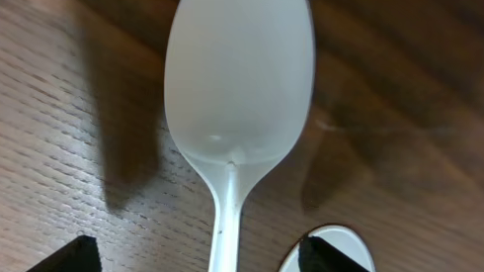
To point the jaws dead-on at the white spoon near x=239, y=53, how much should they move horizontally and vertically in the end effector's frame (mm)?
12 mm right and 56 mm up.
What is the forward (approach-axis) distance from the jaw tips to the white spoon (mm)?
13 mm.
